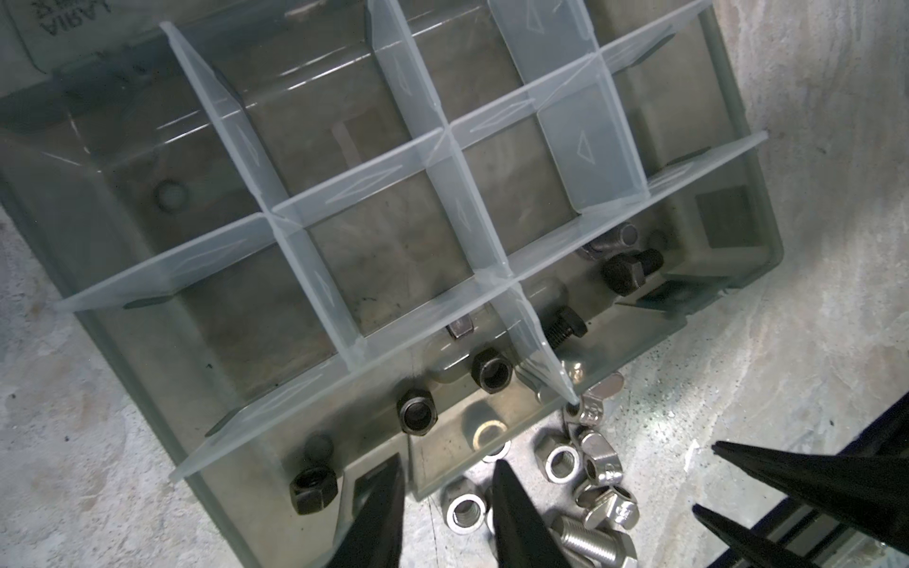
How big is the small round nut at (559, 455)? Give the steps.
Actual size ~ 2.4 cm
Edges: (542, 473), (571, 444)
Size in the image = sqrt((571 - 542)**2 + (473 - 444)**2) = 41 px
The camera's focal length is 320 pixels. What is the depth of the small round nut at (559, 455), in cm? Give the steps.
Depth = focal length * actual size / size in the image = 320 * 2.4 / 41 = 18.7 cm
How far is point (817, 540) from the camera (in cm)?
26.0
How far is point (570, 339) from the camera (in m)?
0.20
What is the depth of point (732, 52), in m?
0.21
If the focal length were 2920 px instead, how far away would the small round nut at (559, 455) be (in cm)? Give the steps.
Depth = focal length * actual size / size in the image = 2920 * 2.4 / 41 = 170.9 cm
